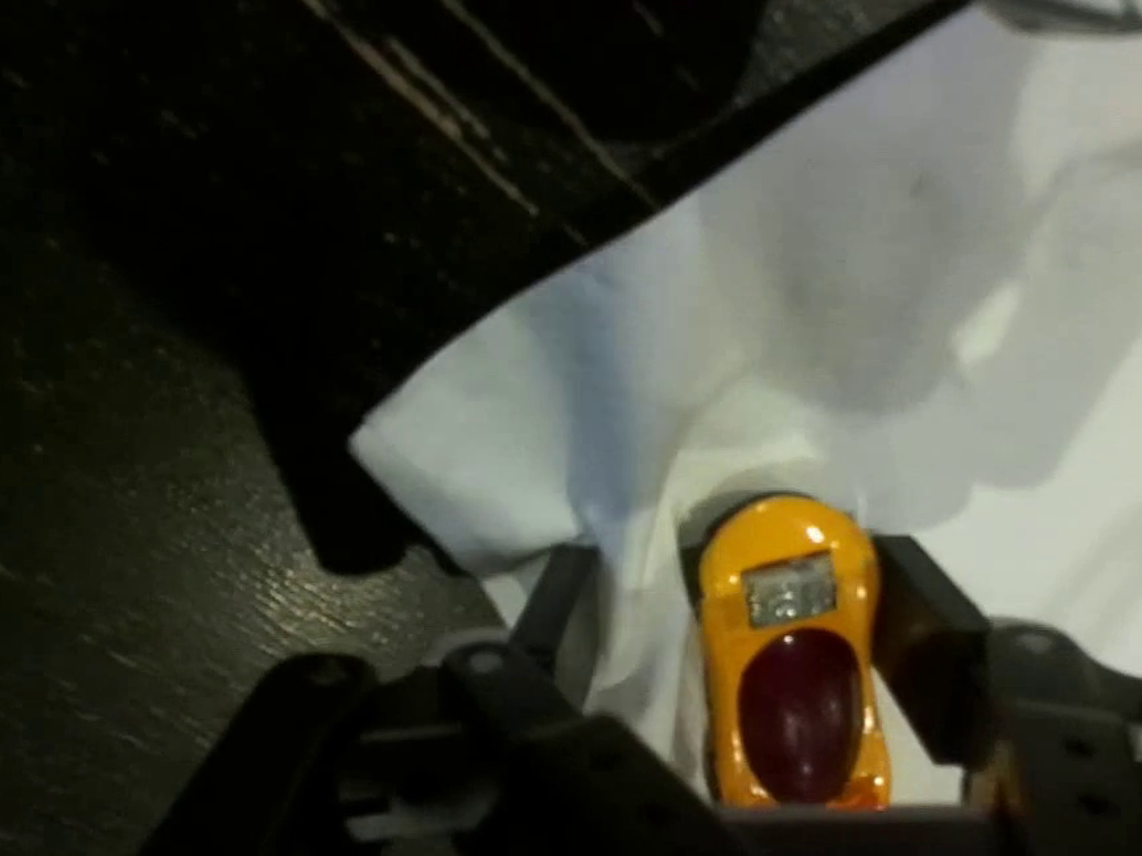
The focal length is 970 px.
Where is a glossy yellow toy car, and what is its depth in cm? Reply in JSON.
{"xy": [788, 566], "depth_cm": 15.2}
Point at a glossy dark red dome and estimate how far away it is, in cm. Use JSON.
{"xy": [799, 684], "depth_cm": 15.4}
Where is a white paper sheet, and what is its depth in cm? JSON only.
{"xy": [981, 321], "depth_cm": 15.7}
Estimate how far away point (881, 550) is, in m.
0.159
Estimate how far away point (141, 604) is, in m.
0.155
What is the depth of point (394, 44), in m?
0.129
